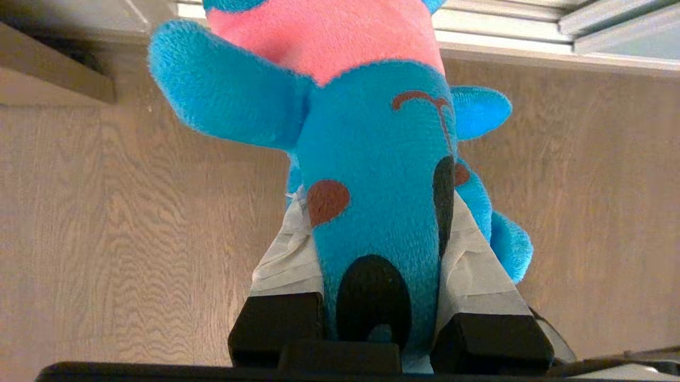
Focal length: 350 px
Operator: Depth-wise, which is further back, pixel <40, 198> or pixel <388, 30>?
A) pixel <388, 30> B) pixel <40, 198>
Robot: B)
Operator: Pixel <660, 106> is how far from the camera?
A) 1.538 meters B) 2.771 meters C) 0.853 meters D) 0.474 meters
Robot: C)
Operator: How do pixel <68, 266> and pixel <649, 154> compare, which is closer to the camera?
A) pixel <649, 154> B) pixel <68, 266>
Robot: B)
